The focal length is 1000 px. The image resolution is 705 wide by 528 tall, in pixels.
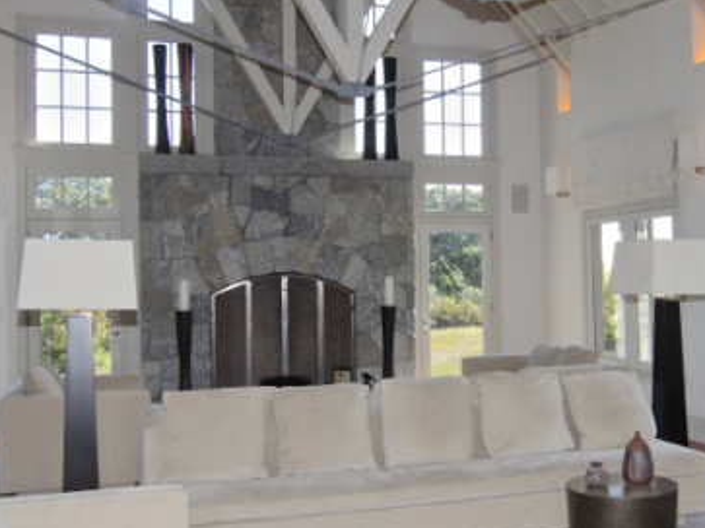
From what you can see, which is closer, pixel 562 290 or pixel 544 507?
pixel 544 507

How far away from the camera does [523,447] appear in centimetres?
514

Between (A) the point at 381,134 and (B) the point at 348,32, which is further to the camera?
(A) the point at 381,134

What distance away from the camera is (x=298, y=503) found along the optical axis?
4.49 m

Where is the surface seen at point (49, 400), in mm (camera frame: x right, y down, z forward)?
(-1817, 828, 6355)

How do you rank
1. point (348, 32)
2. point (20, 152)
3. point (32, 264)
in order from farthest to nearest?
1. point (20, 152)
2. point (348, 32)
3. point (32, 264)

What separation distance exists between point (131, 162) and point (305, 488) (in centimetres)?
585

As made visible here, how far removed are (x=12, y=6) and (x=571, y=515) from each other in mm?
7499

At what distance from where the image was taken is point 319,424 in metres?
4.96

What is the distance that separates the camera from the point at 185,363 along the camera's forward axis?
8.55 meters

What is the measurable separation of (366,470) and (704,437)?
3956 mm

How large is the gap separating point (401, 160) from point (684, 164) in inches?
134

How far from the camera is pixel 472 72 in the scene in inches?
425

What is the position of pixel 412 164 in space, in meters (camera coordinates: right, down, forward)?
(0.61, -1.00, 9.99)

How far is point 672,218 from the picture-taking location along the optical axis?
828cm

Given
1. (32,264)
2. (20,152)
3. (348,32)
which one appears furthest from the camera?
(20,152)

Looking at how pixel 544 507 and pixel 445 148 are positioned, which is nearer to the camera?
pixel 544 507

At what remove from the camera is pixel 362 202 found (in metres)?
9.83

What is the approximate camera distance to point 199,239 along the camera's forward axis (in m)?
9.46

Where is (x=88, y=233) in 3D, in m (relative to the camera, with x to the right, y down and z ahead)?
(-2.44, -0.29, 9.70)

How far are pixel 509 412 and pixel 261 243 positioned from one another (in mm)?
4809

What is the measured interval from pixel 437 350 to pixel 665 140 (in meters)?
3.63

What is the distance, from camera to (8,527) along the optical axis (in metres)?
3.39
